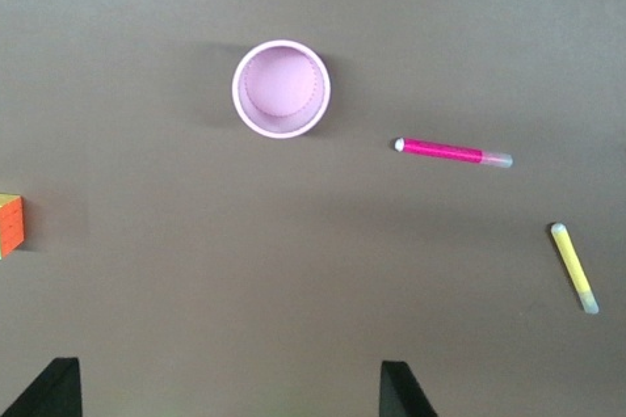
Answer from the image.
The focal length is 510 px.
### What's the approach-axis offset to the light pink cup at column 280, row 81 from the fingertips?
Approximately 413 millimetres.

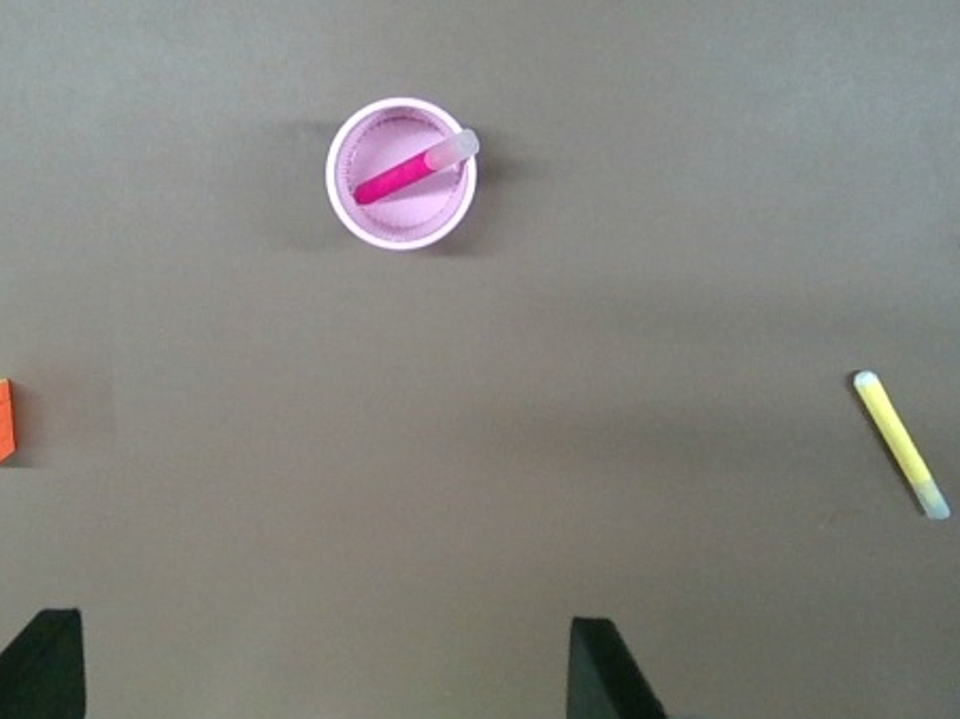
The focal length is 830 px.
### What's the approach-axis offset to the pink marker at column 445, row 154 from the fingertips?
Approximately 341 millimetres.

